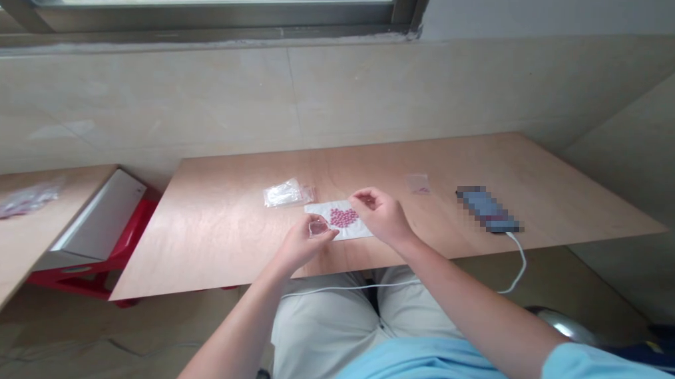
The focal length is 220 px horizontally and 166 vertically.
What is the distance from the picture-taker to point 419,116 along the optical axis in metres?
0.67

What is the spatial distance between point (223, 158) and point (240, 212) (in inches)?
11.38

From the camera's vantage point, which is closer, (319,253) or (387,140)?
(319,253)

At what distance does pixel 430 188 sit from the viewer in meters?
0.62

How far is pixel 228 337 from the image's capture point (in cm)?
27.5

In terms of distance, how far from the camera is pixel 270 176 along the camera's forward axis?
0.64 metres

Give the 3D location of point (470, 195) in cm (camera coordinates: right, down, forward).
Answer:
(35.6, 2.2, 59.0)

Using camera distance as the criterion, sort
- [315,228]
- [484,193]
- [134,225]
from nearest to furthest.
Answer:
[315,228] < [484,193] < [134,225]

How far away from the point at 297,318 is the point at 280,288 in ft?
0.44

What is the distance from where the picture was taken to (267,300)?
0.31 m

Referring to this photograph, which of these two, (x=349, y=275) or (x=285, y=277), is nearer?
(x=285, y=277)

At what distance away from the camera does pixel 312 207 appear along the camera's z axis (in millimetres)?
558

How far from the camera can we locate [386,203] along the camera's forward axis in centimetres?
34.7

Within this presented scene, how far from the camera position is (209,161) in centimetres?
68.3

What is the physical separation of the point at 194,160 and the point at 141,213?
0.990 ft

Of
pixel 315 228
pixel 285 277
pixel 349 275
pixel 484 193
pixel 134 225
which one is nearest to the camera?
pixel 285 277

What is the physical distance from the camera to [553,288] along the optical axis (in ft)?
3.15

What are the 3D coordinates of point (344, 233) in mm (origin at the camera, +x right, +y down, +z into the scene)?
(15, 134, 504)

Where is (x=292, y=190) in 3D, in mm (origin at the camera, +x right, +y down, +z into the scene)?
(-120, 3, 569)

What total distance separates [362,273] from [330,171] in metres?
0.39

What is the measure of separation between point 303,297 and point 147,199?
731 millimetres

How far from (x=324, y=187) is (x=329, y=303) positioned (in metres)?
0.35
